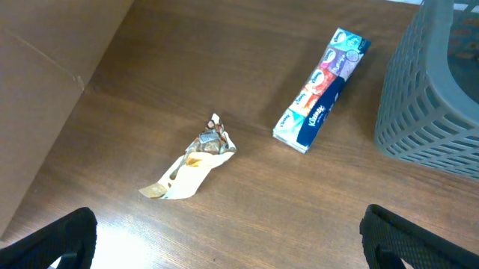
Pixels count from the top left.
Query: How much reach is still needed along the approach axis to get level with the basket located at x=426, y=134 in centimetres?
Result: approx. 19.2 cm
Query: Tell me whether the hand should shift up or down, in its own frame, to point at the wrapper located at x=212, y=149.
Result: down
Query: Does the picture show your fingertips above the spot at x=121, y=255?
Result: yes
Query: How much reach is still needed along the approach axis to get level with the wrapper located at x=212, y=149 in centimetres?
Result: approx. 32.2 cm
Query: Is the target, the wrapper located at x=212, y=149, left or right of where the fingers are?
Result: left
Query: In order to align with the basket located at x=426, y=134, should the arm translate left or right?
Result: right
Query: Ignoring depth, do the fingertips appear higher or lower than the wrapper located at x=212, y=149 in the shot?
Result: lower
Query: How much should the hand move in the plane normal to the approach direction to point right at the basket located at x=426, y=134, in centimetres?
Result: right by 22.7 cm; down by 5.6 cm
